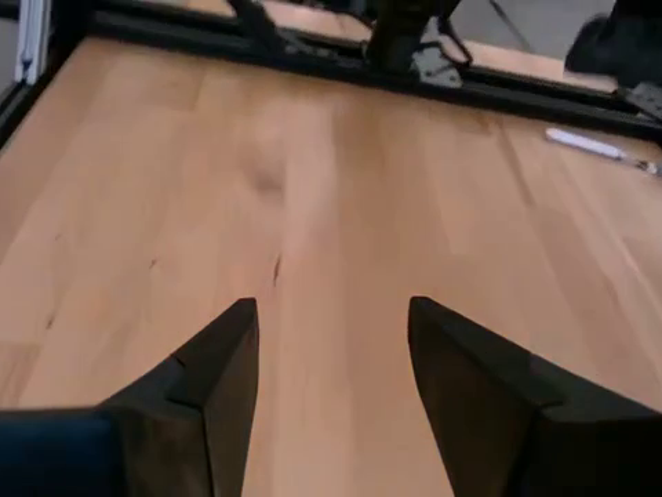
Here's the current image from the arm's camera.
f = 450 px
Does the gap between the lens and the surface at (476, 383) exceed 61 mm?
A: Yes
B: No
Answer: A
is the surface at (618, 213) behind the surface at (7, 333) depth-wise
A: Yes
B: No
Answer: A
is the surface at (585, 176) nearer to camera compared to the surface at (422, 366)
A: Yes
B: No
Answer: B
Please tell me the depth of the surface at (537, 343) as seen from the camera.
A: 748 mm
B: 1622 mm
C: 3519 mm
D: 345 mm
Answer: D
